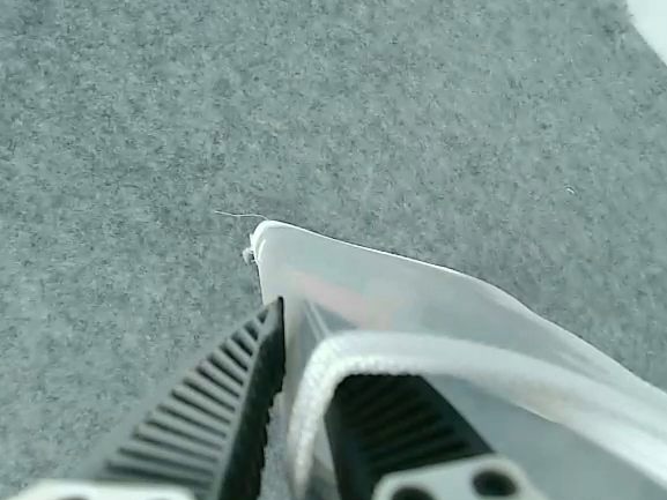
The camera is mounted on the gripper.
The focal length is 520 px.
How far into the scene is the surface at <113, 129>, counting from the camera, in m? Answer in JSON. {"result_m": 0.302}
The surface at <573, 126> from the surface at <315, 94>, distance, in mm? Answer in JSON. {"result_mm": 186}
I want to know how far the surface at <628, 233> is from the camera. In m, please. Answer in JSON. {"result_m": 0.358}
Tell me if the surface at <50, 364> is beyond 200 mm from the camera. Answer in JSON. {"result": true}
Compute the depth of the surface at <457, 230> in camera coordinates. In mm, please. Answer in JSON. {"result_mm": 334}
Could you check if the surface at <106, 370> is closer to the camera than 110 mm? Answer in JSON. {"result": false}
